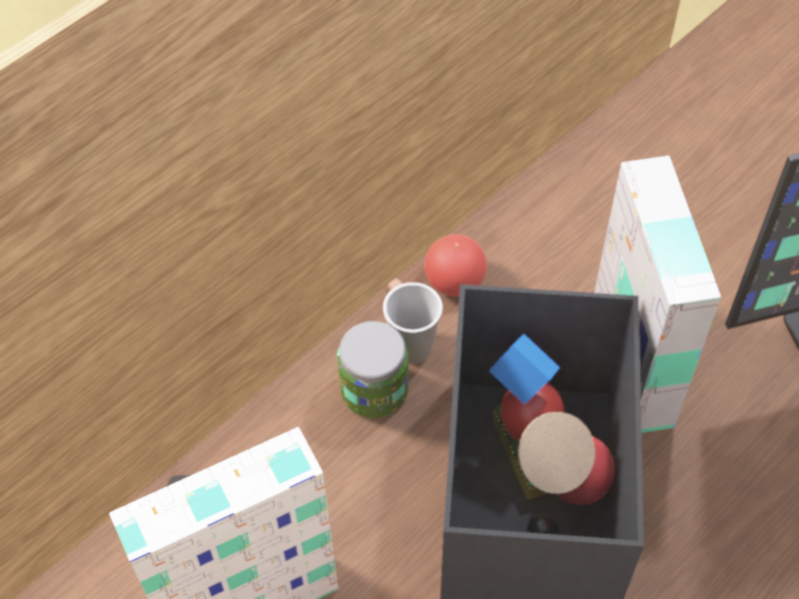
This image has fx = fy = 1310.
**Question:** Estimate the distance from the camera to the block located at [524, 369].
**Answer:** about 1.47 m

**Question:** please estimate depth for the cup located at [414, 314]
**Answer:** about 1.67 m

**Question:** Which is further into the scene, the box located at [661, 282] or pixel [381, 188]?
**Answer:** pixel [381, 188]

**Question:** Tell me if the jar located at [373, 369] is nearer to the camera than 2 m. (Y/N)
**Answer:** Y

**Question:** depth from camera for pixel [607, 486]
**Answer:** about 1.48 m

